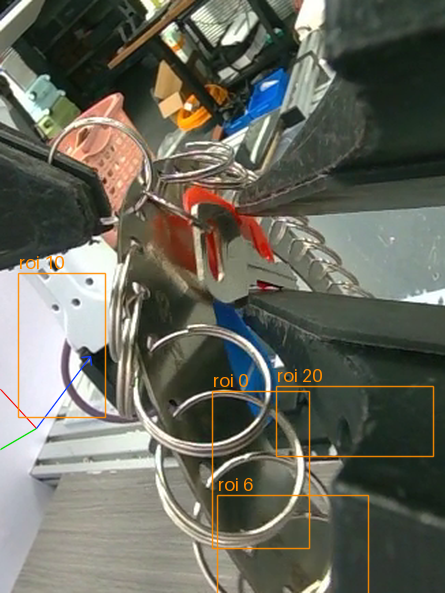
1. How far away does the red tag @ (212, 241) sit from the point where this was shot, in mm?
Judging by eye, the red tag @ (212, 241) is 147 mm from the camera.
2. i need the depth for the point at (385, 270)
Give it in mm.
The camera sees the point at (385, 270) at a depth of 472 mm.
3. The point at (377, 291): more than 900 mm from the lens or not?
no
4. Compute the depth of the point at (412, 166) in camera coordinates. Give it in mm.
From the viewpoint of this photo, the point at (412, 166) is 61 mm away.
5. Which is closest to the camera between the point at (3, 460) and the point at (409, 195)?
Of the point at (3, 460) and the point at (409, 195), nearest the camera position is the point at (409, 195).
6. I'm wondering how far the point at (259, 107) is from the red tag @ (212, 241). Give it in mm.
Going straight from the red tag @ (212, 241) to the point at (259, 107) covers 3216 mm.
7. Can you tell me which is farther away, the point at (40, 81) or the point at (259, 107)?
In this photo, of the point at (40, 81) and the point at (259, 107), the more distant one is the point at (40, 81).
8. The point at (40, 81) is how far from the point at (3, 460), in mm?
As the crow flies, the point at (3, 460) to the point at (40, 81) is 4738 mm.
